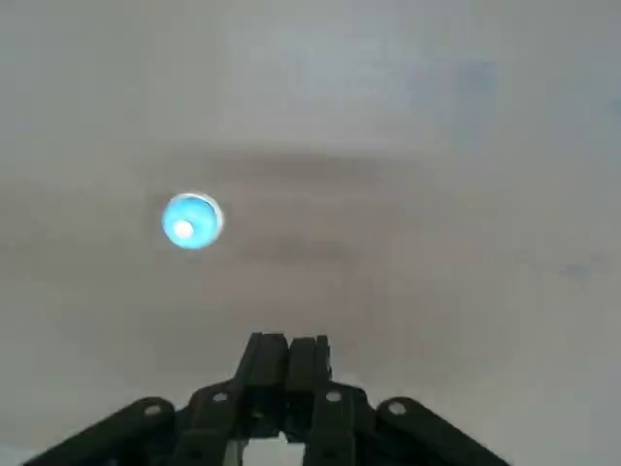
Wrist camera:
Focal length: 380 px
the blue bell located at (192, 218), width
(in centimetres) 6.5 cm
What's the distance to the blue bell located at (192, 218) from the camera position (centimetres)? 39.9 cm
